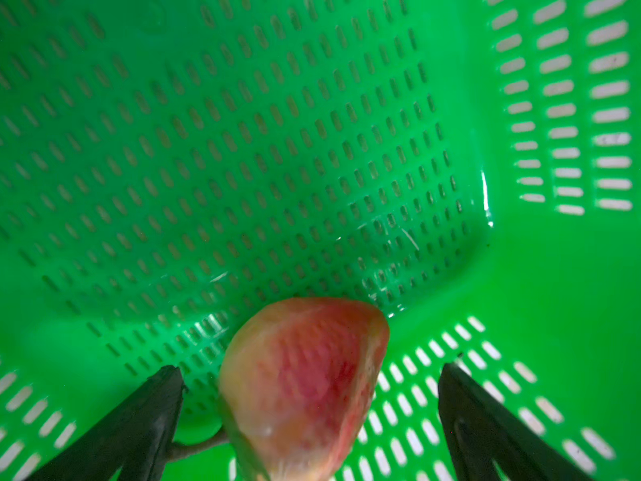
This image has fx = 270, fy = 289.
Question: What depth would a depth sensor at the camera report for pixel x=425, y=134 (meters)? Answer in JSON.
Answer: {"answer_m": 0.125}

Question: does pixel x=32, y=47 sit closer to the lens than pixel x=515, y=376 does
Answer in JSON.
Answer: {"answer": true}

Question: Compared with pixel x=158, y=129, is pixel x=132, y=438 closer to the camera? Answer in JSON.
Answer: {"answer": true}

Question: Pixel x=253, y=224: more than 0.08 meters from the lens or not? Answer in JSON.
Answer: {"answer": true}

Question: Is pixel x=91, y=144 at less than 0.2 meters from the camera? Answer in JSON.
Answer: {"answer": true}

